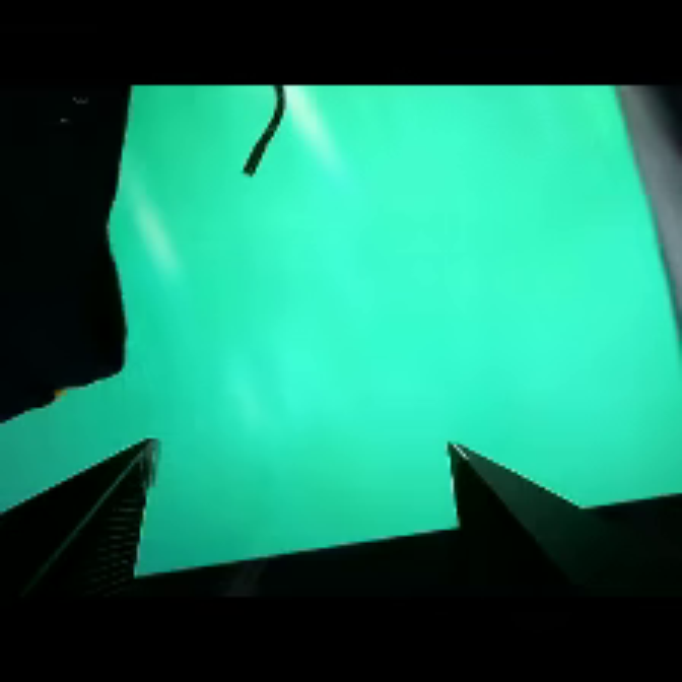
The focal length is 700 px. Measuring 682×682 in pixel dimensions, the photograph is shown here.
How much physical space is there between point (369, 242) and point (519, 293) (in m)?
0.073

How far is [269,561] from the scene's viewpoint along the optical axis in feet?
1.194

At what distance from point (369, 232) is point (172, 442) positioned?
0.489 feet

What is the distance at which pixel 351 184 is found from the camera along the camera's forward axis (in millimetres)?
333

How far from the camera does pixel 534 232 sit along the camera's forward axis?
31.7 cm

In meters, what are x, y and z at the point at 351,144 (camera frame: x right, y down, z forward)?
(0.026, -0.111, 0.330)

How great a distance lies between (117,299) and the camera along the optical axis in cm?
36.6

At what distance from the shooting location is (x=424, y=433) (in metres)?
0.338

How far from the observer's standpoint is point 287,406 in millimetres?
353

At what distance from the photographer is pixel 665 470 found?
0.316 metres

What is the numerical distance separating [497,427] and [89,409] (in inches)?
8.35

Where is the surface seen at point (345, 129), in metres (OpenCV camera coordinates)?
(0.023, -0.118, 0.330)

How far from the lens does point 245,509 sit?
14.33 inches

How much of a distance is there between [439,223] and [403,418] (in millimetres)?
94

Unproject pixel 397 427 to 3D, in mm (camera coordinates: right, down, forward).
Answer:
(49, 24, 341)

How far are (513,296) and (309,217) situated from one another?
0.104m

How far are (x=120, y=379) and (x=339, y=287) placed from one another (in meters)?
0.127

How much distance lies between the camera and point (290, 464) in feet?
1.166
